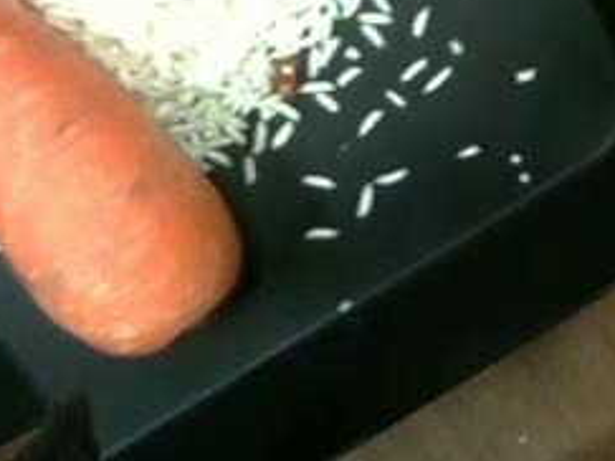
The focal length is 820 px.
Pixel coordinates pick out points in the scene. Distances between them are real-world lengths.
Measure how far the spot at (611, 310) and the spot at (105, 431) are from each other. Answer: 12.0 centimetres
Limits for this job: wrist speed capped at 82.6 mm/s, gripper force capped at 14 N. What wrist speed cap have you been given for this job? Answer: My wrist speed is capped at 82.6 mm/s.
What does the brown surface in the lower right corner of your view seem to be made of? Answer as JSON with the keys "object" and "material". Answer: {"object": "brown surface", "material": "wood or wood-look material"}
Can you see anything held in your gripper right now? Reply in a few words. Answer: Nothing that I can see.
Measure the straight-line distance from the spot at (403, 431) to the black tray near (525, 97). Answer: 8.6 centimetres
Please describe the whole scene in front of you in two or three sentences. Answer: I'm looking down at a black tray holding a thick orange carrot and a pile of white rice. Loose grains are scattered across the tray beside the pile, and there is a small reddish-brown bit at the pile's edge. A brown surface shows in the lower right corner.
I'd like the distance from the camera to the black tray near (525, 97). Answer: 17.9 centimetres
